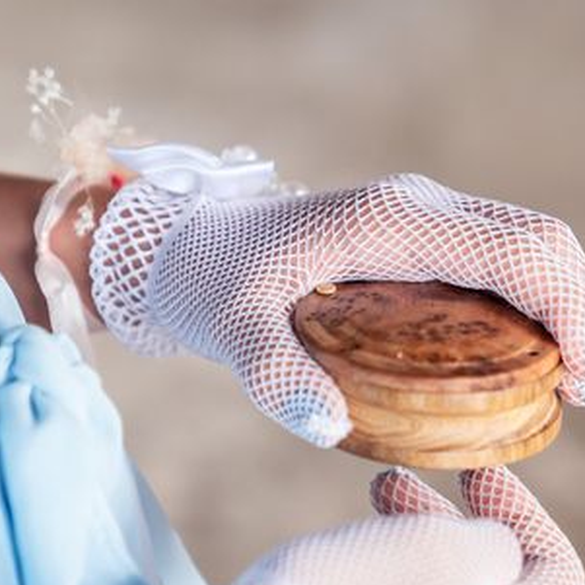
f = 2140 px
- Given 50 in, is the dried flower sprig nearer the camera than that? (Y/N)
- Y
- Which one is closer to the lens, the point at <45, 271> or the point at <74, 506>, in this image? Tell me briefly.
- The point at <74, 506>, by the look of it.
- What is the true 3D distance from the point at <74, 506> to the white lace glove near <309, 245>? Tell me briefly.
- Roughly 4.0 in.
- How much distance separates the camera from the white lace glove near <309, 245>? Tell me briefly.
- It's about 21.4 in away.
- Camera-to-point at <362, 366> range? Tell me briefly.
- It's about 20.0 in away.
